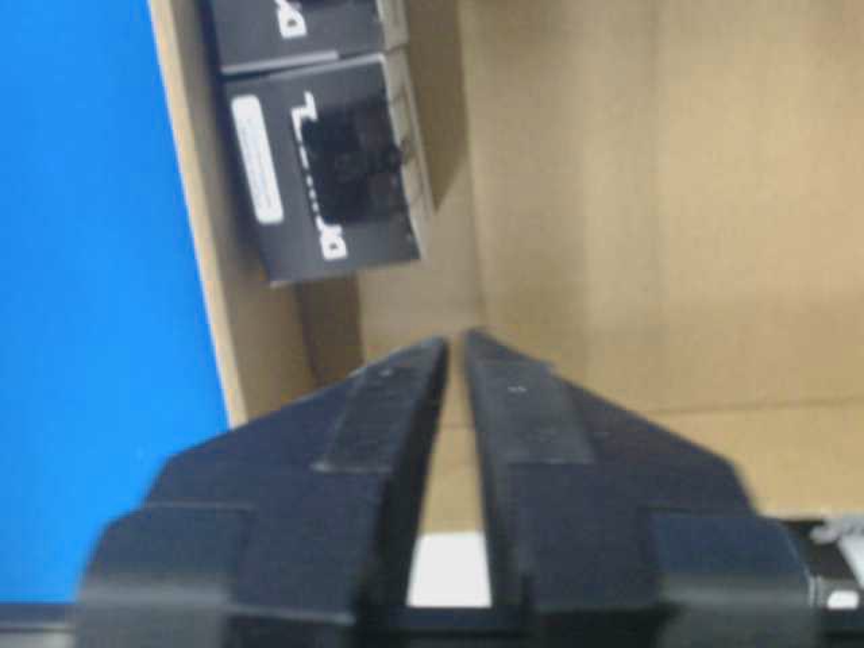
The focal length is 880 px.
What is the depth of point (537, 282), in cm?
31.0
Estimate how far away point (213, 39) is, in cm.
24.9
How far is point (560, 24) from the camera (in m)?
0.281
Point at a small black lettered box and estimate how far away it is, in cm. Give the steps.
Position in the image: (328, 134)
Edges: (314, 66), (352, 272)
Apparent span = √((352 − 314)² + (272 − 66)²) = 209 px
Physical span ≈ 5.9 cm
Distance = focal length × physical span / apparent span = 880 × 5.9 / 209 = 24.8 cm
